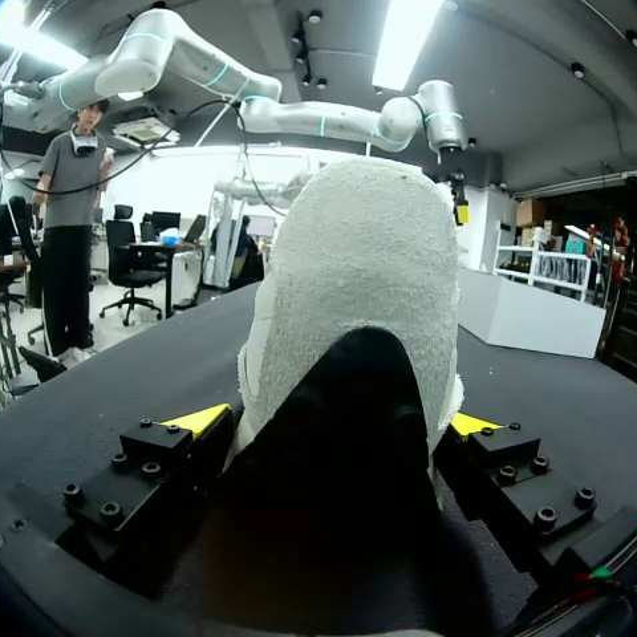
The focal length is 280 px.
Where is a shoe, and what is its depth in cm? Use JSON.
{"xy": [364, 266], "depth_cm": 6.8}
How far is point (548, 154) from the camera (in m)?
2.825
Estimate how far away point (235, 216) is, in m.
1.959
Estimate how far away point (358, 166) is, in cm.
6.7
